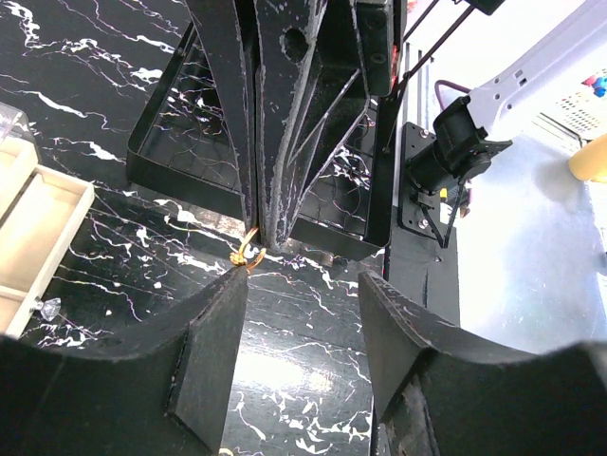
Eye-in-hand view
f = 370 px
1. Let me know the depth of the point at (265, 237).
14.8 cm
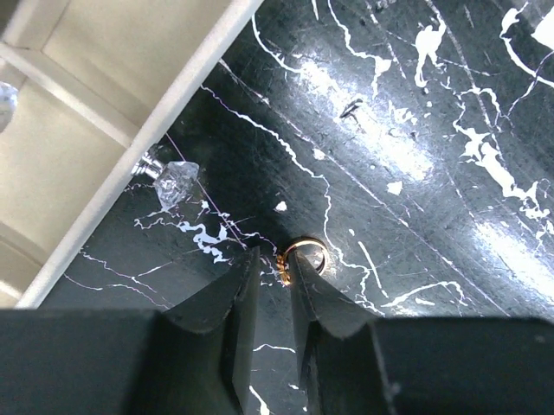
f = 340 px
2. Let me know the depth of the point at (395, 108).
13.0 cm
